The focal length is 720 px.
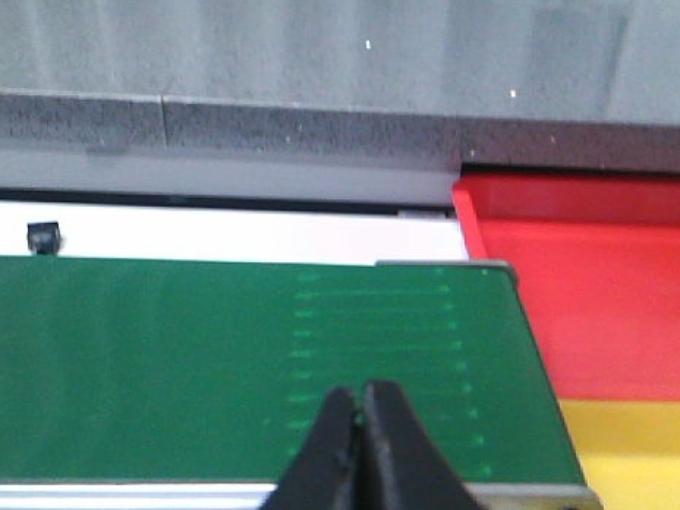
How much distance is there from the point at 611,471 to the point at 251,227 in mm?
311

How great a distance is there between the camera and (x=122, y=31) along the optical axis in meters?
0.642

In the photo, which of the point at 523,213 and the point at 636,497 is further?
the point at 523,213

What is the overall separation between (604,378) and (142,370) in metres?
0.264

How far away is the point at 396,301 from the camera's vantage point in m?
0.369

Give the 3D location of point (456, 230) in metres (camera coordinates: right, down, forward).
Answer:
(0.092, -0.019, 0.565)

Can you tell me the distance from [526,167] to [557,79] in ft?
0.285

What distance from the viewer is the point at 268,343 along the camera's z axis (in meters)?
0.340

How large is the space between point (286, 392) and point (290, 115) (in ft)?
0.868

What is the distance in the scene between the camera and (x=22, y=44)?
601mm

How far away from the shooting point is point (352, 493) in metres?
0.084

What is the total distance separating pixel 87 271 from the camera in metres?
0.382

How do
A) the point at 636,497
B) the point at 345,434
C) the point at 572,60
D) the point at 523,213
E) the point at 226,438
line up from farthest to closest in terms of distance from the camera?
the point at 572,60 > the point at 523,213 > the point at 636,497 > the point at 226,438 > the point at 345,434

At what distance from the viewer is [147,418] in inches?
11.77

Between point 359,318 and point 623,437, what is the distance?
14.9 centimetres

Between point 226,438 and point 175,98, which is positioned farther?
point 175,98

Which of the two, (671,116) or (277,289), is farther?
(671,116)

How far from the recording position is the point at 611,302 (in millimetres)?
487

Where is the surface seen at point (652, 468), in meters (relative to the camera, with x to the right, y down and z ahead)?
(0.159, 0.108, 0.367)

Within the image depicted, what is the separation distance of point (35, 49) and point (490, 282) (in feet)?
1.409

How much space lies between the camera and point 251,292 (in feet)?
1.218

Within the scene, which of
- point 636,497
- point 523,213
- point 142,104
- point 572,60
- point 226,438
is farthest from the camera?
point 572,60

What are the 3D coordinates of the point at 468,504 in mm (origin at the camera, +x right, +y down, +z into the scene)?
(14, 27, 79)
